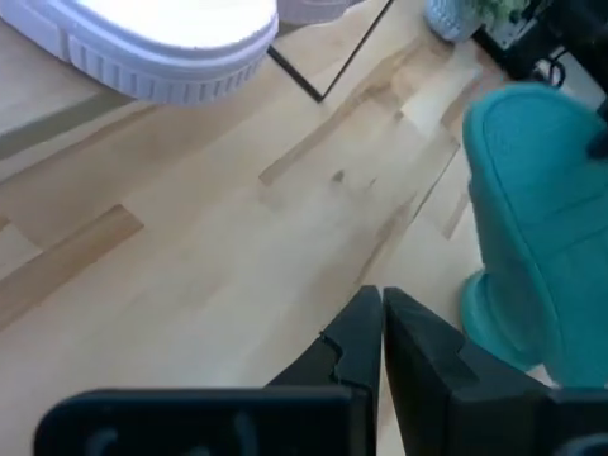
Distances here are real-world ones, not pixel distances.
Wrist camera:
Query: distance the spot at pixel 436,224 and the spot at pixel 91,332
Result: 12.0in
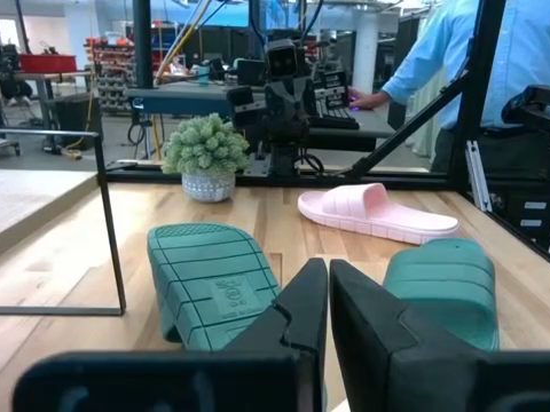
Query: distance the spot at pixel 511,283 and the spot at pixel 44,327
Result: 19.7in
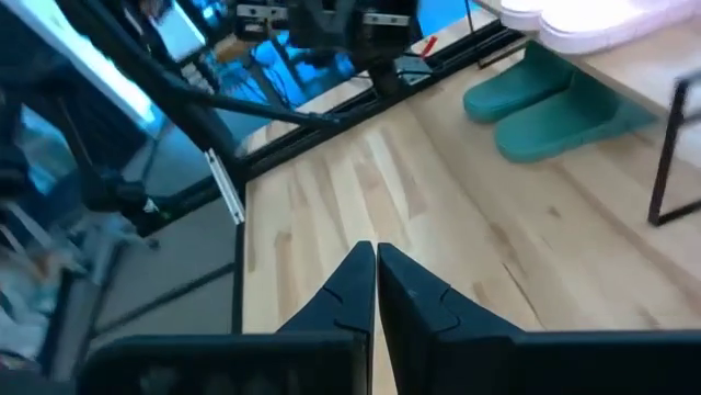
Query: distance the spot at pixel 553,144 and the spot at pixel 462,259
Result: 7.8in
